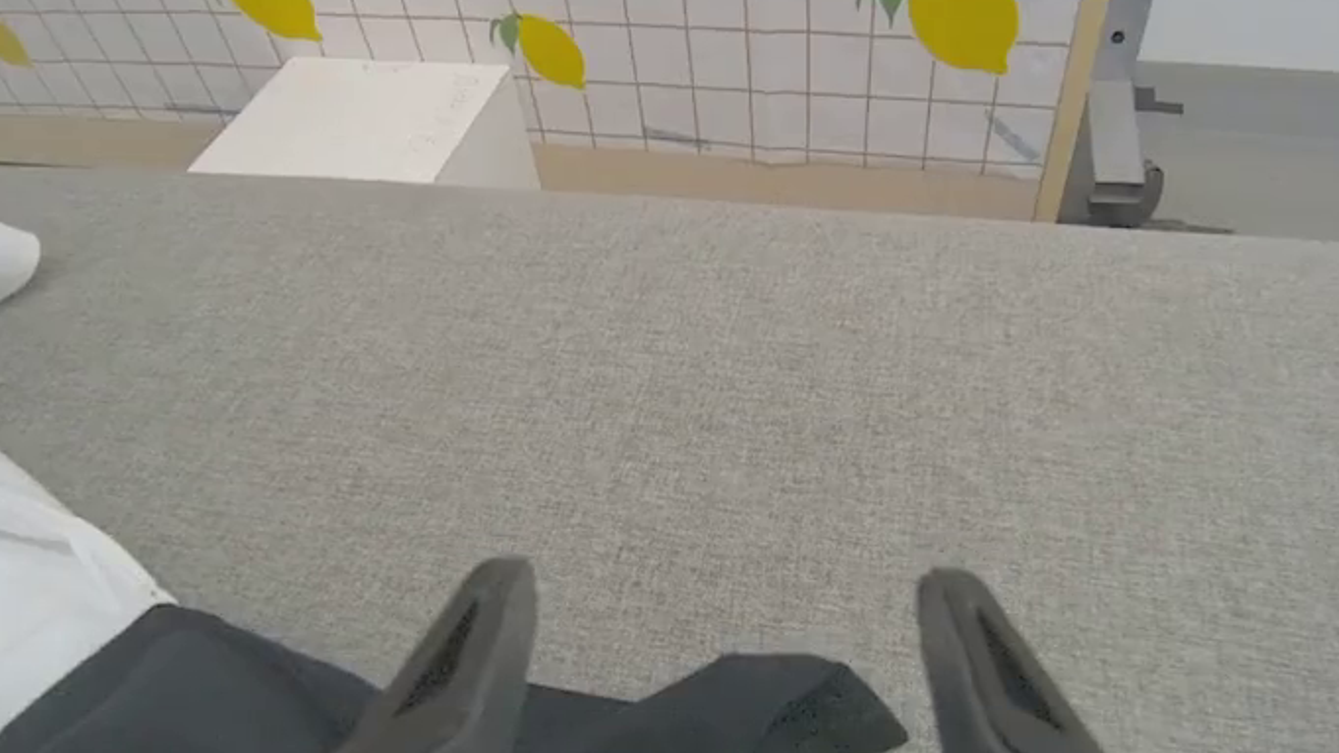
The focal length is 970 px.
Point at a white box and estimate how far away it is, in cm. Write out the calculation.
Pixel: (356, 122)
Edge pixels: (239, 115), (523, 127)
Size in pixels = √((523 - 239)² + (127 - 115)²) = 284 px
Actual size ≈ 24.2 cm
Depth = focal length × actual size / size in pixels = 970 × 24.2 / 284 = 82.7 cm
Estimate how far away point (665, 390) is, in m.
0.272
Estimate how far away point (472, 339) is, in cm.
29.4
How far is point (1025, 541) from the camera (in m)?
0.230
